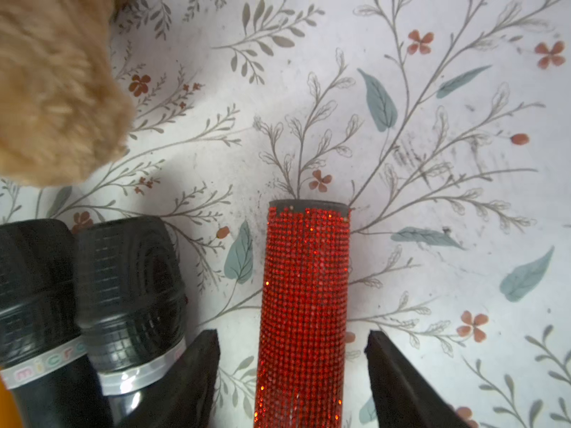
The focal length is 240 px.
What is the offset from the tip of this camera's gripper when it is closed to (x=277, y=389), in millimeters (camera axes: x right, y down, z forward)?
(-7, 18, 3)

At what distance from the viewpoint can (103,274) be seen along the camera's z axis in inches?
4.21

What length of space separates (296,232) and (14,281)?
0.440 ft

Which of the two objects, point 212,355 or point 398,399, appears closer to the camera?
point 398,399

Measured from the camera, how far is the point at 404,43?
0.127m

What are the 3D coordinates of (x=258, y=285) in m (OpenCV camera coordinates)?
(-0.015, 0.038, 0.138)

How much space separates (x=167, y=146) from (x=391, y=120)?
0.132m

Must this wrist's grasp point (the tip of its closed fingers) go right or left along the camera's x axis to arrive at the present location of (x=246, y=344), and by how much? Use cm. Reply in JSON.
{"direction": "left", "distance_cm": 2.5}

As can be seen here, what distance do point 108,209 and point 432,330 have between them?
0.199 metres

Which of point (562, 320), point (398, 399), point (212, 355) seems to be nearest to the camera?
point (398, 399)

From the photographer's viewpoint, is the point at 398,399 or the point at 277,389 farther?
the point at 277,389

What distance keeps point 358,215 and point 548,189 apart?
0.304ft

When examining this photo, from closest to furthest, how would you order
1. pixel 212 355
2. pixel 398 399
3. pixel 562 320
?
pixel 398 399
pixel 212 355
pixel 562 320

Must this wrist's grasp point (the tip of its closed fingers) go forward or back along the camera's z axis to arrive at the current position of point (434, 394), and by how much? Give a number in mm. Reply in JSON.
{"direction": "back", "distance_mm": 31}

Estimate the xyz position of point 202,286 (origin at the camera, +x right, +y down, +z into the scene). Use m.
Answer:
(-0.048, 0.040, 0.143)

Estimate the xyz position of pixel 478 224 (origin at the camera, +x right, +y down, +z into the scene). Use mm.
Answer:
(99, 5, 119)

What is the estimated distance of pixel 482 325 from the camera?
0.388 feet

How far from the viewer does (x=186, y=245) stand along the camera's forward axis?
0.145 m

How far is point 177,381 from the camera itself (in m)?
0.070

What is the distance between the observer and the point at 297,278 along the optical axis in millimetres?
98

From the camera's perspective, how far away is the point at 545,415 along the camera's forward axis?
11.3 centimetres

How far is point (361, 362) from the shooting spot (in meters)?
0.128

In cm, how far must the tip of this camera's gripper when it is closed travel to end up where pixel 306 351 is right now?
0.6

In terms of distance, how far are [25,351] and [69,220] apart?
0.242 ft

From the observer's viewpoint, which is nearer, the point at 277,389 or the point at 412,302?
the point at 277,389

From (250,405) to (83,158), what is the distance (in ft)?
0.456

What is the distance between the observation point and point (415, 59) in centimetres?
12.6
